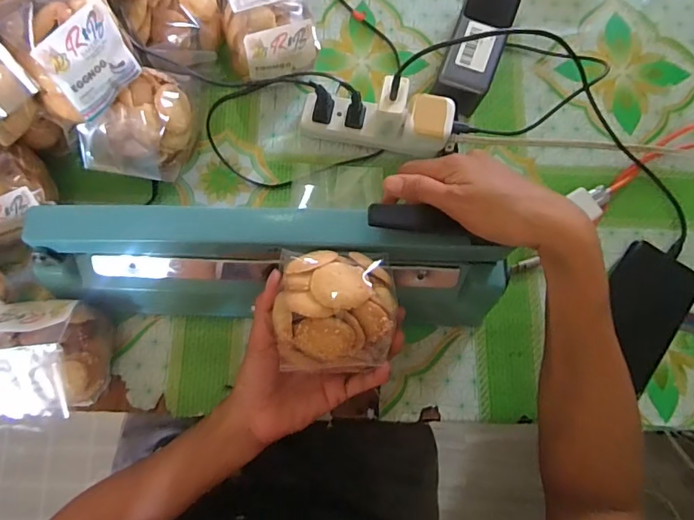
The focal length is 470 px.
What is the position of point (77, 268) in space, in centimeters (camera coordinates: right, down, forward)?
(-22.5, 0.7, 37.5)

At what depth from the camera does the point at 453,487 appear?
3.374ft

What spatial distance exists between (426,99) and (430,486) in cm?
43.5

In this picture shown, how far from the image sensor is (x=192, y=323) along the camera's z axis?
442 millimetres

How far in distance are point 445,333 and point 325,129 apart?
9.39 inches

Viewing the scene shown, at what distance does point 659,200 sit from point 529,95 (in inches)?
6.85

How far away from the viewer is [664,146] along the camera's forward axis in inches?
21.04

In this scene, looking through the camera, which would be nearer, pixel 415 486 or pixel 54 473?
pixel 415 486

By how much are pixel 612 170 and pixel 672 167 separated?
63mm

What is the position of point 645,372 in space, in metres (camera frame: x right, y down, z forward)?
(0.281, 0.107, 0.472)

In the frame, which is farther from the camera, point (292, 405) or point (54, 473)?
point (54, 473)

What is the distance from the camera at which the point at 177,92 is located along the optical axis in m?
0.43

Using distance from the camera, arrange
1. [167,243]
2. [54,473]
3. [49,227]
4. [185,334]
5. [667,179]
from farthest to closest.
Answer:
1. [54,473]
2. [667,179]
3. [185,334]
4. [167,243]
5. [49,227]

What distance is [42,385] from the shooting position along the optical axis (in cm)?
34.5

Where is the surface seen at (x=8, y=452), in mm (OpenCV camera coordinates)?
(-719, 409, 943)

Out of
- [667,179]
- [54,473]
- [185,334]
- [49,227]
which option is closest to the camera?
[49,227]

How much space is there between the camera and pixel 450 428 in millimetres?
1045

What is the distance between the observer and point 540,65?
0.55 meters

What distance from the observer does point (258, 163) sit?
1.636ft

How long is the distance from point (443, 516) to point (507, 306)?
0.75 meters

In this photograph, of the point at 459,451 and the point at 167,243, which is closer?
the point at 167,243

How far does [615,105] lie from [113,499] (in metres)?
0.63

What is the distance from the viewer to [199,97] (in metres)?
0.49
